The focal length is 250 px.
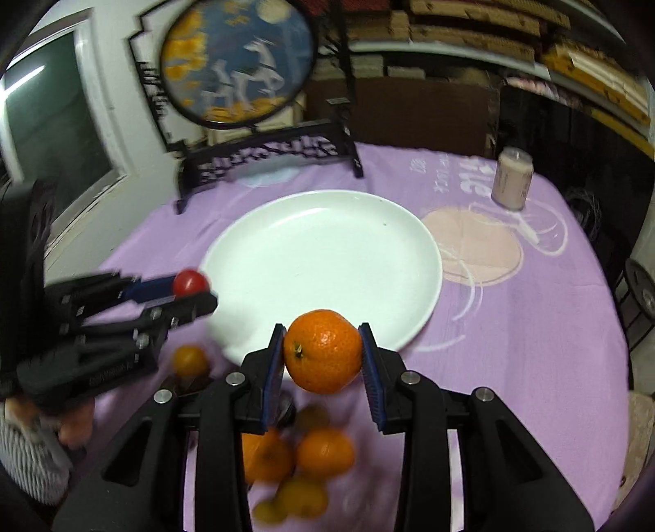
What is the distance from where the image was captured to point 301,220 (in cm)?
33.7

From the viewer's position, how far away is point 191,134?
119.7cm

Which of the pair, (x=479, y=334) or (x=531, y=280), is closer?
(x=479, y=334)

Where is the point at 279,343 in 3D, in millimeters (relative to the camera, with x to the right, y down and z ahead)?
(-20, 33, 105)

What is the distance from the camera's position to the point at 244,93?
365 millimetres

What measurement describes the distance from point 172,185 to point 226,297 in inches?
52.40

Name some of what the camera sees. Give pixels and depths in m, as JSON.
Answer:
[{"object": "orange mandarin", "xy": [322, 351], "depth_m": 0.098}, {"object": "small can", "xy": [512, 180], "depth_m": 0.290}]

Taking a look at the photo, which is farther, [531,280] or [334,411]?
[531,280]

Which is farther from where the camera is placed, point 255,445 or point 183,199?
point 183,199

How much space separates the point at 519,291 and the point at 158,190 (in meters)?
1.537

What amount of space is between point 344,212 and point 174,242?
0.288m

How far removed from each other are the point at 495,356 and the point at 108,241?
1473 millimetres

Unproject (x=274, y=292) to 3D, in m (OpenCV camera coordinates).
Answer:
(-0.053, 0.026, 0.263)

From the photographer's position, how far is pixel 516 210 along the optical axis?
1.045 feet

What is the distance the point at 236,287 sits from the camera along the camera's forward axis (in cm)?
27.1

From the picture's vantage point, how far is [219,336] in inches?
7.84

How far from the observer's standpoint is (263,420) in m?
0.064

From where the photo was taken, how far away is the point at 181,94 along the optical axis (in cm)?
33.5
